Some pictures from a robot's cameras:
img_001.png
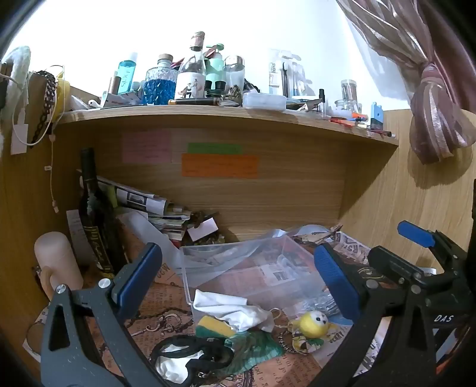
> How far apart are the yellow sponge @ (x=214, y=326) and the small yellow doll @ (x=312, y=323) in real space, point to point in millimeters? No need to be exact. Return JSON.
{"value_mm": 141}
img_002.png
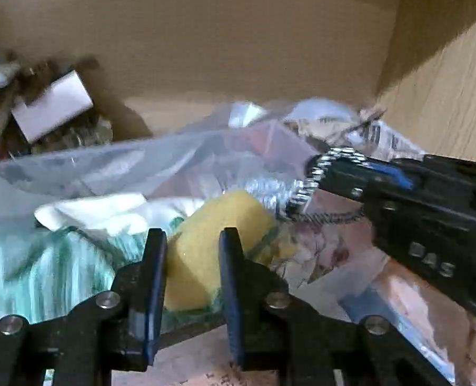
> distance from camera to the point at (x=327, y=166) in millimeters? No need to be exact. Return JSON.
{"value_mm": 169}
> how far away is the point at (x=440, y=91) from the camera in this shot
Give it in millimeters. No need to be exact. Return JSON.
{"value_mm": 371}
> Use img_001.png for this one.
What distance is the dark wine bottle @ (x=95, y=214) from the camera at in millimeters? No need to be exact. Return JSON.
{"value_mm": 241}
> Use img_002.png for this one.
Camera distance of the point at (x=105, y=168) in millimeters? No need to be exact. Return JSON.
{"value_mm": 271}
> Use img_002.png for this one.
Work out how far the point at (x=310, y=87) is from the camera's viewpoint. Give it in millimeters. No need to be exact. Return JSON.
{"value_mm": 437}
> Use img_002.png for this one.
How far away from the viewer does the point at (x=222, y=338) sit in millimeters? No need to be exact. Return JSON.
{"value_mm": 135}
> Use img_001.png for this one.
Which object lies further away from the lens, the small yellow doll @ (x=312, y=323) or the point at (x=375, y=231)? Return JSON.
{"value": "point at (x=375, y=231)"}
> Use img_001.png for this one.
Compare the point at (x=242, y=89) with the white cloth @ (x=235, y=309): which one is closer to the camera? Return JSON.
{"value": "white cloth @ (x=235, y=309)"}
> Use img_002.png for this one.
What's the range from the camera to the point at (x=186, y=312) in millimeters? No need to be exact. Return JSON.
{"value_mm": 132}
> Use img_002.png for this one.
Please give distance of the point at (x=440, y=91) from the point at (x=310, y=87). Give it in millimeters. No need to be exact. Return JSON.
{"value_mm": 195}
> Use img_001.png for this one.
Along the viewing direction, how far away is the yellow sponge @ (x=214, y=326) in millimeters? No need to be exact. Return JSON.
{"value_mm": 206}
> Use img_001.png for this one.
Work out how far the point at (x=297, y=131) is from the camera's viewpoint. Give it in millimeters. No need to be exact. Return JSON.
{"value_mm": 396}
